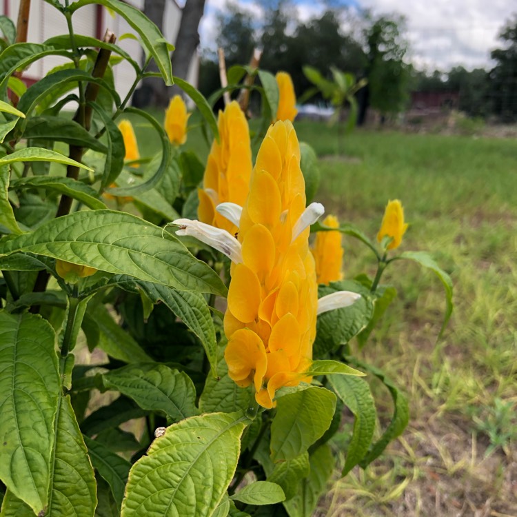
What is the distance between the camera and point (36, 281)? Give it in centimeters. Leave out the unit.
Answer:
37.8
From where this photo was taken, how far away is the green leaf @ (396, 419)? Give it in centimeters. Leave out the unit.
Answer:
45.0
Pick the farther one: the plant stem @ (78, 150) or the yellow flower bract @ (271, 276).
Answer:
plant stem
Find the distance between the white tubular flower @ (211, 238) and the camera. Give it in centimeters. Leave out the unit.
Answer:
31.9
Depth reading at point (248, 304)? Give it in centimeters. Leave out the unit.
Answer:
31.4
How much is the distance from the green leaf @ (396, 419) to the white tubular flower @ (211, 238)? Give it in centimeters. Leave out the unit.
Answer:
19.2
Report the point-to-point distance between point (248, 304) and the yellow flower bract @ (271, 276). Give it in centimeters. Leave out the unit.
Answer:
1.5
